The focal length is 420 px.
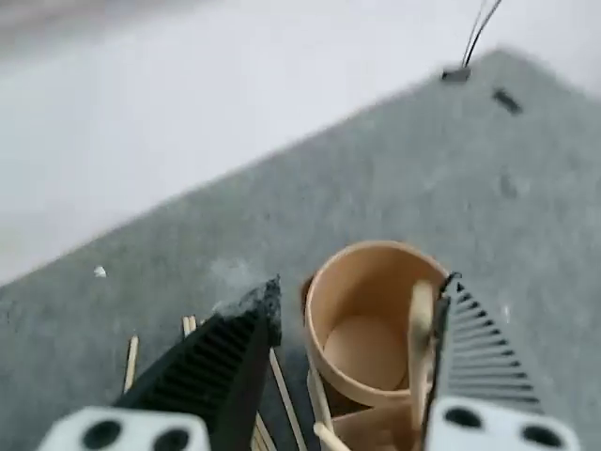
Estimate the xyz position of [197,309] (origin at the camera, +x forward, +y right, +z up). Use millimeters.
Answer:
(402, -98, -81)

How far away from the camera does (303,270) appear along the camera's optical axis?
0.42 meters

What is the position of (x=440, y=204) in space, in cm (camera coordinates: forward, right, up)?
(46.6, 15.4, 2.2)

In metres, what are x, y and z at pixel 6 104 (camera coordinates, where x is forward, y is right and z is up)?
(0.332, -0.231, 0.094)

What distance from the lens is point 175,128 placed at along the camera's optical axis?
42.9 centimetres

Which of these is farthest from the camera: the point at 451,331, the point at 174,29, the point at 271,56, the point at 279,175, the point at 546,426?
the point at 279,175

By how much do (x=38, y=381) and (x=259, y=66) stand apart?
0.36m

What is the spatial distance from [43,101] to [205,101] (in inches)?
5.57

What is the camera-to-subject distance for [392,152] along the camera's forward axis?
51.8cm

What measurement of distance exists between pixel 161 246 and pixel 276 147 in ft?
0.60

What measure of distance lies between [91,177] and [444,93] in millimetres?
454

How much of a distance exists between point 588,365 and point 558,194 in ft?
0.63

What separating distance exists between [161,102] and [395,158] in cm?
27.3

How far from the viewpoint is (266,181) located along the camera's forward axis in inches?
19.64

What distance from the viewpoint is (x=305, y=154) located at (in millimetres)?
524

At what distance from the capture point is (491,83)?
0.59 m

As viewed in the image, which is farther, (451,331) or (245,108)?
(245,108)

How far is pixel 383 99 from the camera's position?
57.7 centimetres

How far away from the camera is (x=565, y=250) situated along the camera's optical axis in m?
0.42

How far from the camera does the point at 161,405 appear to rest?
8.3 cm

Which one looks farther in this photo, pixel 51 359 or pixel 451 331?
pixel 51 359

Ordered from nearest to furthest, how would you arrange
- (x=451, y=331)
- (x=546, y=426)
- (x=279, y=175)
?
(x=546, y=426), (x=451, y=331), (x=279, y=175)

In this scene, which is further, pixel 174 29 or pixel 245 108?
pixel 245 108
